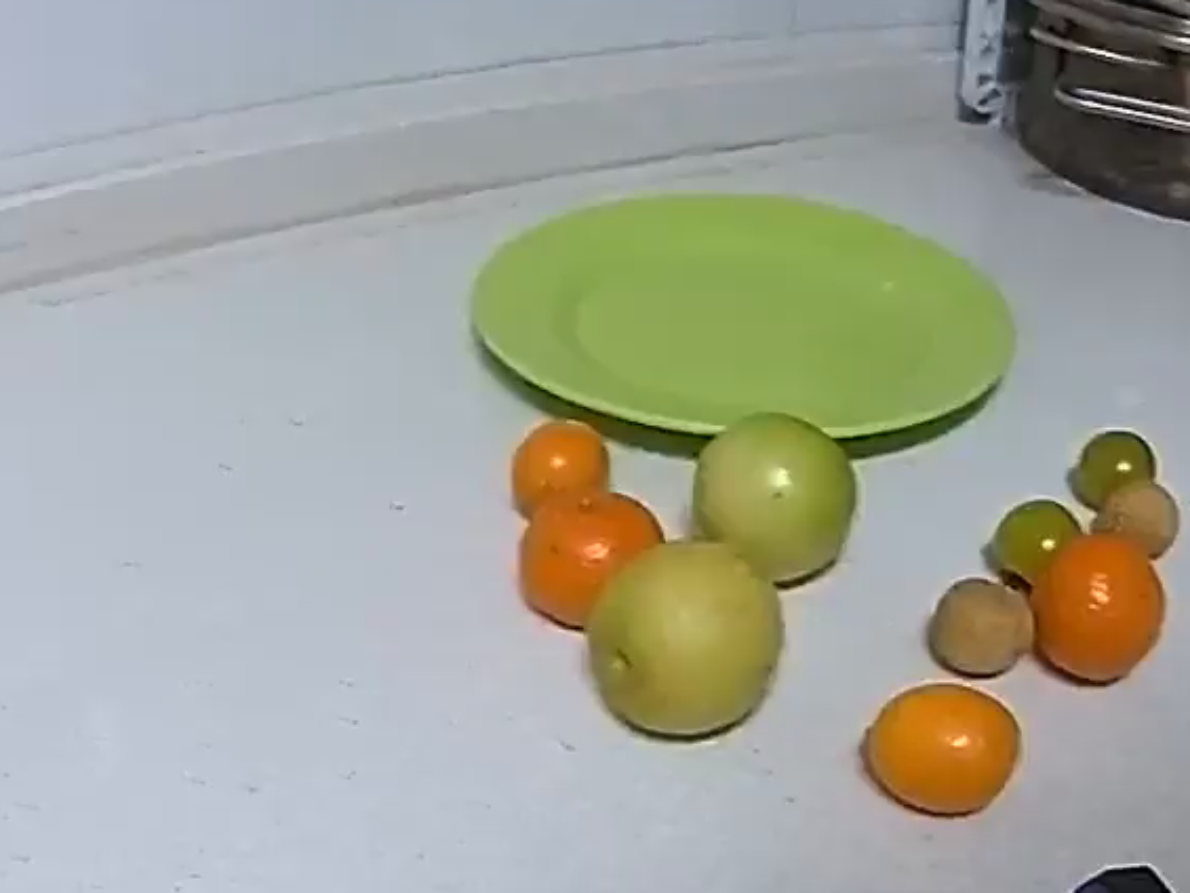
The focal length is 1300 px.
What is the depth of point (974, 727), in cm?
30.0
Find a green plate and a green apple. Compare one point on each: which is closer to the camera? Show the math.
Green plate: at (691, 308), depth ≈ 54.4 cm
Green apple: at (679, 632), depth ≈ 31.9 cm
Compare the depths: 31.9 < 54.4
Closer to the camera: green apple
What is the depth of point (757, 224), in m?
0.595
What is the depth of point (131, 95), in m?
0.591
